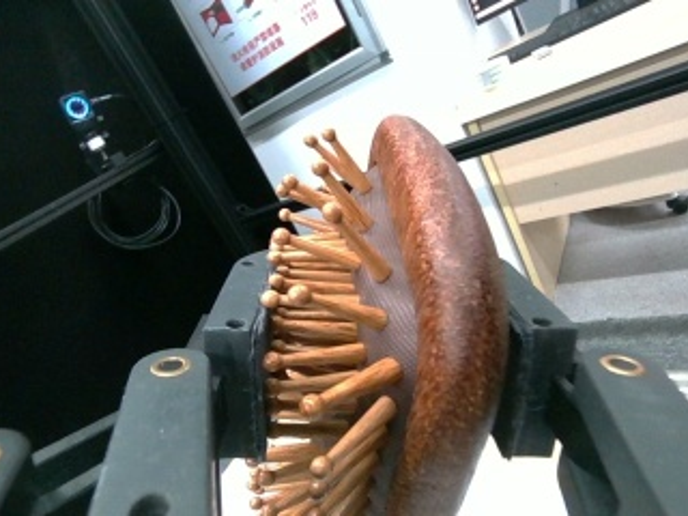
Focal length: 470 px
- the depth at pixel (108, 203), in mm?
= 1352
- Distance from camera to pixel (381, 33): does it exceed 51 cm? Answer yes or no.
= yes
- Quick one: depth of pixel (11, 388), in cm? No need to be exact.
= 110
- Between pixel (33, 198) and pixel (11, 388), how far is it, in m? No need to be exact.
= 0.48
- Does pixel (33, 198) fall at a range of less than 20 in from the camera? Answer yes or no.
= no
